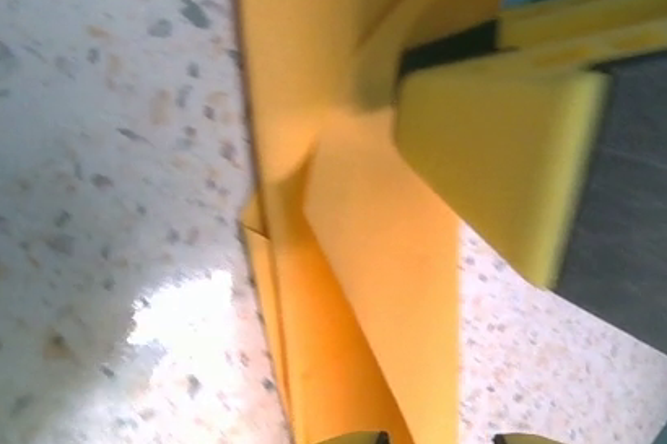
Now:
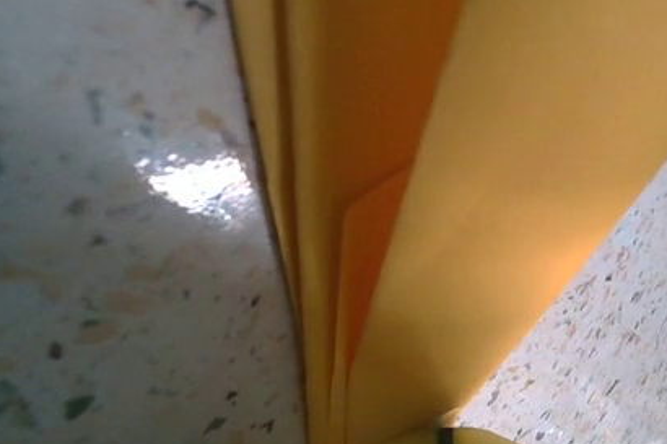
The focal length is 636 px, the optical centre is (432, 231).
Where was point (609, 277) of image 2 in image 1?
[490, 388]
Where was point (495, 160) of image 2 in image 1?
[391, 346]
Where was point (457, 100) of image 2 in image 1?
[368, 326]
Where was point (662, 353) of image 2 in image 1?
[557, 436]
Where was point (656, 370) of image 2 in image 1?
out of view
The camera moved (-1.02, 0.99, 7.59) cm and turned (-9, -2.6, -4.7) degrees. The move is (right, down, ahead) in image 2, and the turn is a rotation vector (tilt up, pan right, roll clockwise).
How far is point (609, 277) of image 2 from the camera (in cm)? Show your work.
In image 1: (490, 388)
Lens distortion: small
Without the rotation = (490, 388) rotated by (9, 2.6, 4.7) degrees = (509, 291)
Shift in x = 509 - 609 = -100 px
Pixels from centre = 509 - 432 = 77 px
Depth = (focal length * move right - pixels from centre * move ahead) / shift = (636 * (-1.02) - 77 * 7.59) / (-100) = (-648.72 - 584.43) / (-100) = -1233.15 / (-100) = 12.3 cm
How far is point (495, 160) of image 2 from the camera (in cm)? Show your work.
In image 1: (391, 346)
Lens distortion: small
Without the rotation = (391, 346) rotated by (9, 2.6, 4.7) degrees = (415, 242)
Shift in y = 242 - 160 = 82 px
Pixels from centre = 242 - 231 = 11 px
Depth = (focal length * move down - pixels from centre * move ahead) / shift = (636 * 0.99 - 11 * 7.59) / 82 = (629.64 - 83.49) / 82 = 546.15 / 82 = 6.7 cm
